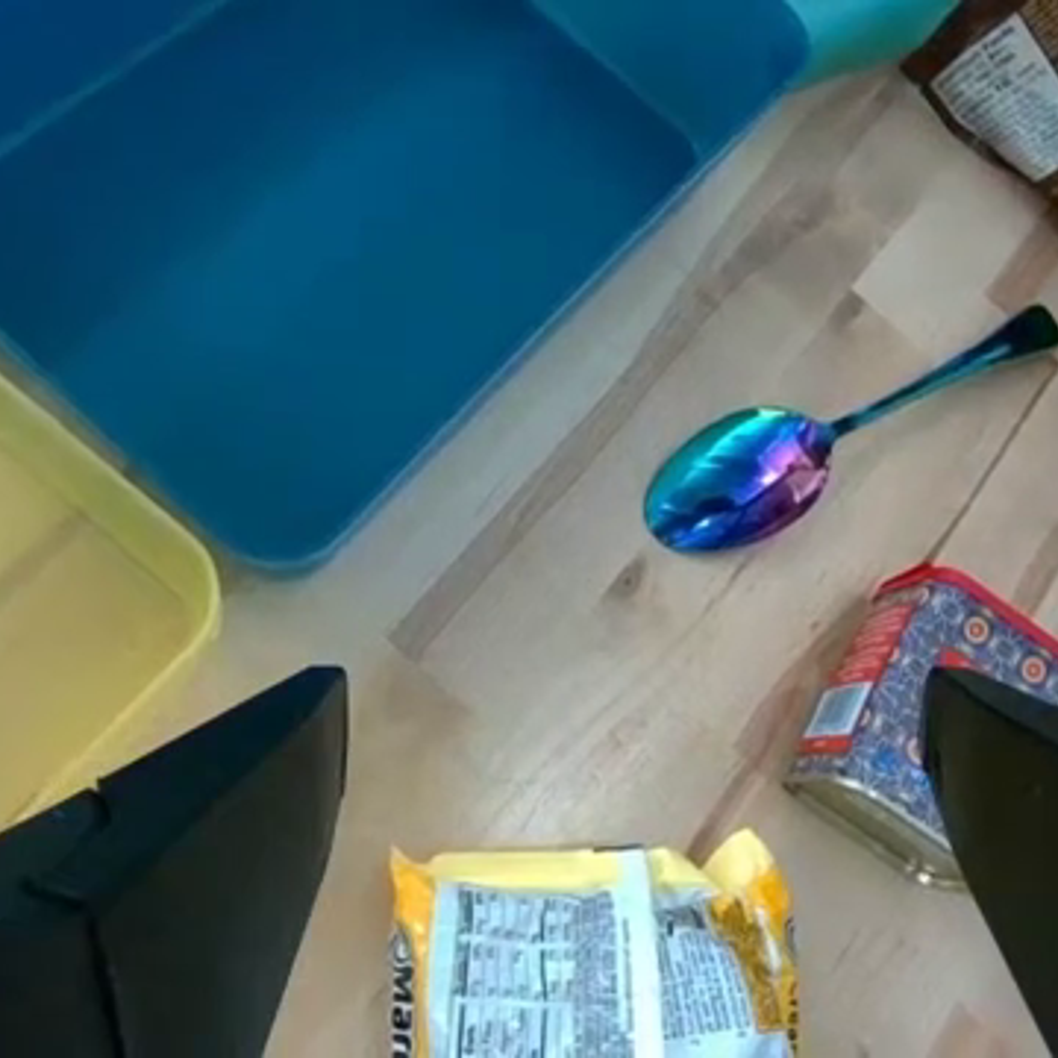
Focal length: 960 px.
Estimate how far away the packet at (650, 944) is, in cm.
27.1
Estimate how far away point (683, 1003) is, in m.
0.249
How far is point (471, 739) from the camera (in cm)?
29.2
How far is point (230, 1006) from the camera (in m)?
0.077
